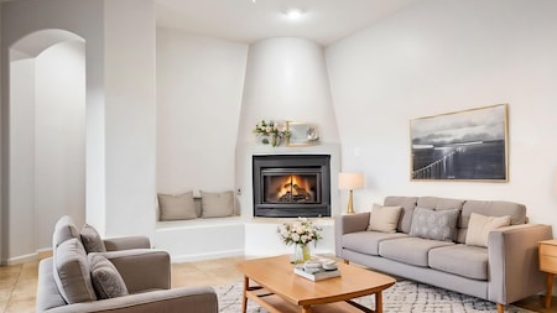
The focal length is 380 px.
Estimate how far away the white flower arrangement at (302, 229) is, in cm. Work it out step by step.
Opposite edges: (276, 231), (322, 231)
Actual size ≈ 37.1 cm
Size in pixels = 322 - 276 = 46 px
Depth = focal length × actual size / size in pixels = 380 × 37.1 / 46 = 306.5 cm
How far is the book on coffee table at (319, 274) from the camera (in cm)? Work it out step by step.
Opposite edges: (293, 271), (340, 274)
Actual size ≈ 35.0 cm
Size in pixels = √((340 - 293)² + (274 - 271)²) = 47 px
Depth = focal length × actual size / size in pixels = 380 × 35.0 / 47 = 283.0 cm
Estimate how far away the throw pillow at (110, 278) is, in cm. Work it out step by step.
Opposite edges: (97, 252), (112, 298)
Actual size ≈ 22.4 cm
Size in pixels = √((112 - 97)² + (298 - 252)²) = 48 px
Depth = focal length × actual size / size in pixels = 380 × 22.4 / 48 = 177.3 cm
